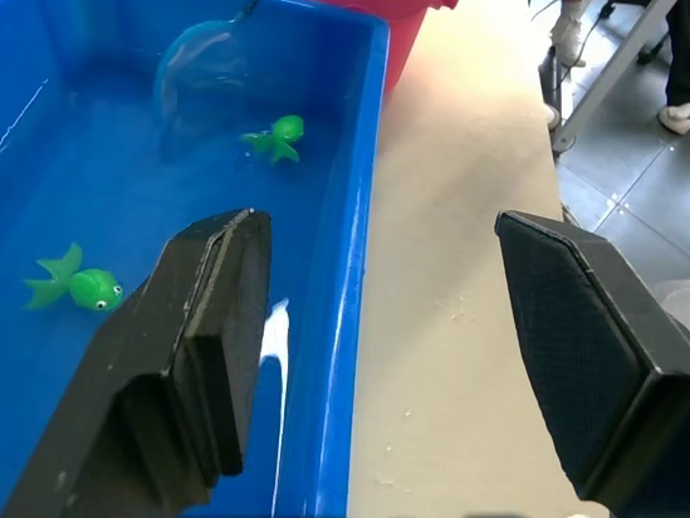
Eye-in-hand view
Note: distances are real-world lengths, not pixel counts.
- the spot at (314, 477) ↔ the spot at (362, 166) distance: 121 millimetres
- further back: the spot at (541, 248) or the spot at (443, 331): the spot at (443, 331)
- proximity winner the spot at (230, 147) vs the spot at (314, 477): the spot at (314, 477)
